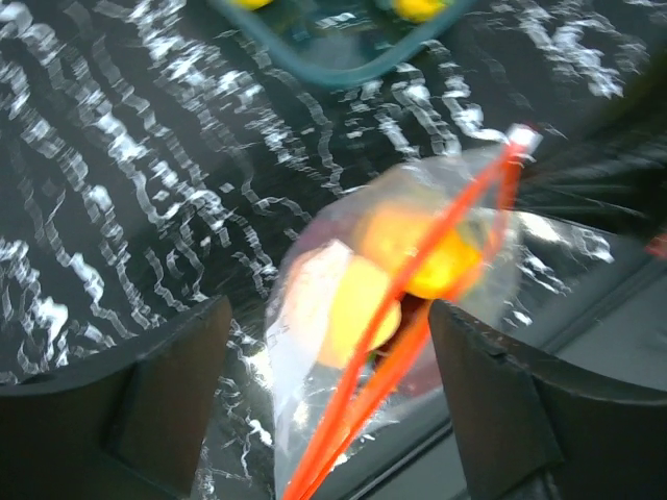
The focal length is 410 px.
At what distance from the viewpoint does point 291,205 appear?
1.361 feet

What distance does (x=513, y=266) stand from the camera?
406 mm

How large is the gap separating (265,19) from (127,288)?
31.9cm

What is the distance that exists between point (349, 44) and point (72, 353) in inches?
16.88

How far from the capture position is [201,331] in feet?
0.41

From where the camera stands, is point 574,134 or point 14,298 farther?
point 14,298

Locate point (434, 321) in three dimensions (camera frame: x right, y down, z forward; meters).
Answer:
(0.036, 0.024, 0.147)

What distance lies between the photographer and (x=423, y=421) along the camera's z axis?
394 millimetres

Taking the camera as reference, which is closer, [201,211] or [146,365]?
[146,365]

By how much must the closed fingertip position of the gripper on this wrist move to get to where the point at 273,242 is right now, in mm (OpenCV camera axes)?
(-60, -31, 263)

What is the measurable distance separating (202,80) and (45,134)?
0.18m

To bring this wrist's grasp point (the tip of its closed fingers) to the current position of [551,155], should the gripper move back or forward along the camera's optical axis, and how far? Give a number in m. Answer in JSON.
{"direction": "forward", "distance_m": 0.060}

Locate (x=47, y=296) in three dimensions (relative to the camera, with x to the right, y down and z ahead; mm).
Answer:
(-294, 44, 411)

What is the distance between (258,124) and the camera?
423 millimetres

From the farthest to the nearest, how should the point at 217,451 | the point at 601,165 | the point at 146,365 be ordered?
the point at 217,451, the point at 601,165, the point at 146,365

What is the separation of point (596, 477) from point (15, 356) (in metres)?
0.51

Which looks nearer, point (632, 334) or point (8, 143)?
point (632, 334)

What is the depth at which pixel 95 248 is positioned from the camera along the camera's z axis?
415 mm

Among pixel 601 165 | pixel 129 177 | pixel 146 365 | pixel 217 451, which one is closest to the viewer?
pixel 146 365

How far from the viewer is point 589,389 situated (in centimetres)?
7.4

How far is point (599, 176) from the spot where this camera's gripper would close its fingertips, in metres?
0.14

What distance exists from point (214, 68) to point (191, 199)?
14.4cm

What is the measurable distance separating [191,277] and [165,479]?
1.076 feet

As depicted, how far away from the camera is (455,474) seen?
1.272ft

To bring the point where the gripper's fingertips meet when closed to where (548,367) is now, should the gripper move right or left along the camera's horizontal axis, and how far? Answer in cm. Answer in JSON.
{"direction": "right", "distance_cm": 4.9}

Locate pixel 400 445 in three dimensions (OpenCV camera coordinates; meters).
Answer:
(0.064, 0.186, 0.393)

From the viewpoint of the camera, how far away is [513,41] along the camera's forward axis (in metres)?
0.43
